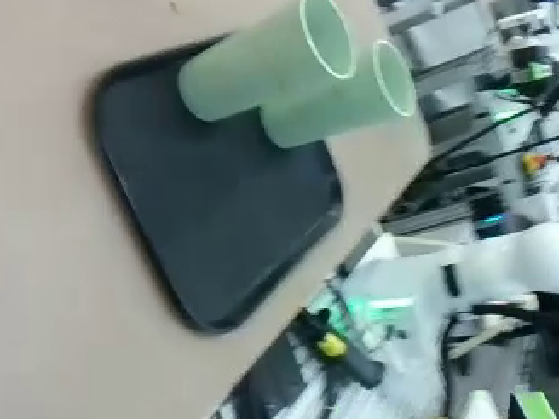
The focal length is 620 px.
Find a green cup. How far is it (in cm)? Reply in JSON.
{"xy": [293, 53], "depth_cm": 51.4}
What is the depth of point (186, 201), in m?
0.56
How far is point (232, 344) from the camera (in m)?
0.56
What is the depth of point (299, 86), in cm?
54.4
